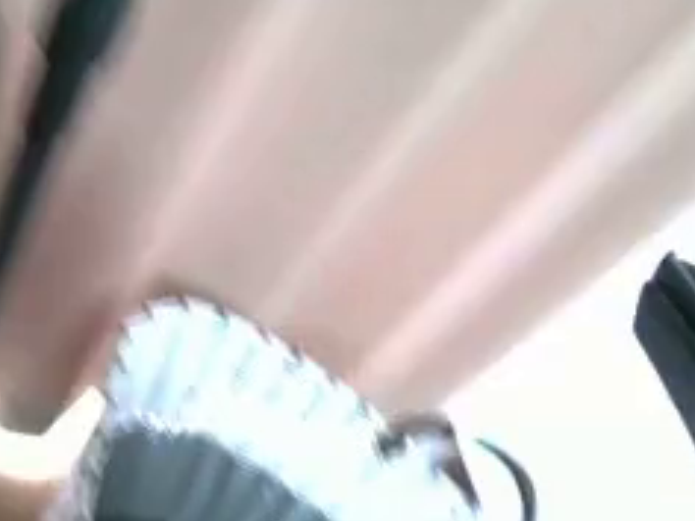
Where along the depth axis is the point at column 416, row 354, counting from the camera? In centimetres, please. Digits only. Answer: 130.6
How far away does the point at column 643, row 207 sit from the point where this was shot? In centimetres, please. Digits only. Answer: 108.0
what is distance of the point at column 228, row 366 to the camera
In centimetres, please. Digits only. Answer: 77.8
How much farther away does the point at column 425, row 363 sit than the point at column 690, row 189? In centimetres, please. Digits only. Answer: 28.2
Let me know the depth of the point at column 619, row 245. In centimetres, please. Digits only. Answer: 114.0
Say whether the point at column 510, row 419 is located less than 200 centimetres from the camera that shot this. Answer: yes
